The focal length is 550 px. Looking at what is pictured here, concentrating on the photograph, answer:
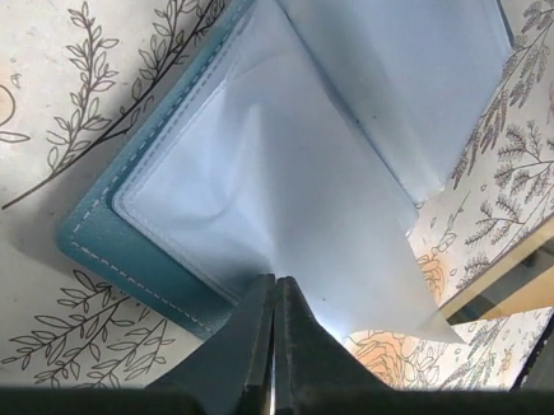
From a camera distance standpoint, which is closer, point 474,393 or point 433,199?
point 474,393

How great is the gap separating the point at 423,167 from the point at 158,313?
0.312ft

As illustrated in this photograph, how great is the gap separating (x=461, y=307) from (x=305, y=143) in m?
0.058

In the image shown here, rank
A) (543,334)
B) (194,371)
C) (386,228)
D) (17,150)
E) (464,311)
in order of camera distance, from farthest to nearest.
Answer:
(543,334), (386,228), (464,311), (17,150), (194,371)

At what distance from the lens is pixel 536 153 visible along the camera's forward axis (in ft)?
0.828

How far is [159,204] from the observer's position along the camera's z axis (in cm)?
11.7

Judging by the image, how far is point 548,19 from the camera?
236 millimetres

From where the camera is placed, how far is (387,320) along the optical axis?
0.186m

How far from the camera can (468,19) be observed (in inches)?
6.92

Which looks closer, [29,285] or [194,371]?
[194,371]

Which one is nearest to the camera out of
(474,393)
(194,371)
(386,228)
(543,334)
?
(474,393)

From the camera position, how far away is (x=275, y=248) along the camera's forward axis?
0.144 metres

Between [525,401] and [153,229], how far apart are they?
94 millimetres

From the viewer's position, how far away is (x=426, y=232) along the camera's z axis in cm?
20.5

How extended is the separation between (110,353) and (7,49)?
0.230 feet

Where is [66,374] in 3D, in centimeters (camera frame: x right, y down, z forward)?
(-4.7, 3.8, 12.3)

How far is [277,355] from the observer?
94 millimetres

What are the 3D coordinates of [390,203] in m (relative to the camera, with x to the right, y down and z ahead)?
(0.036, -0.001, 0.173)

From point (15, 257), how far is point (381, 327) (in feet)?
0.402

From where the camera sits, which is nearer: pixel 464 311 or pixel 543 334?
pixel 464 311

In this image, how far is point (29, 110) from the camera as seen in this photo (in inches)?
4.25

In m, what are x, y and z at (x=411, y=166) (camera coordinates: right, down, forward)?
(0.043, -0.013, 0.174)

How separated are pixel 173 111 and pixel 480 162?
14.9 centimetres
